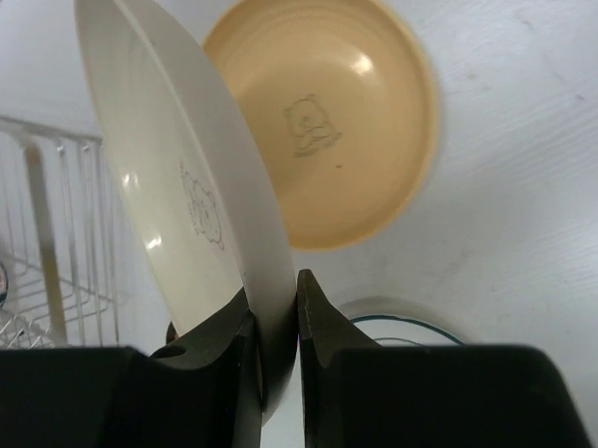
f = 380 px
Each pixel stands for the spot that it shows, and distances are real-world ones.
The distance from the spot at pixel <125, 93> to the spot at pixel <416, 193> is 21.0 centimetres.
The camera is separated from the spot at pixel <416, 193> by 29.5 centimetres.
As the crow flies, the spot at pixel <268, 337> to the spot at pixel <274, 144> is 24.8 centimetres.
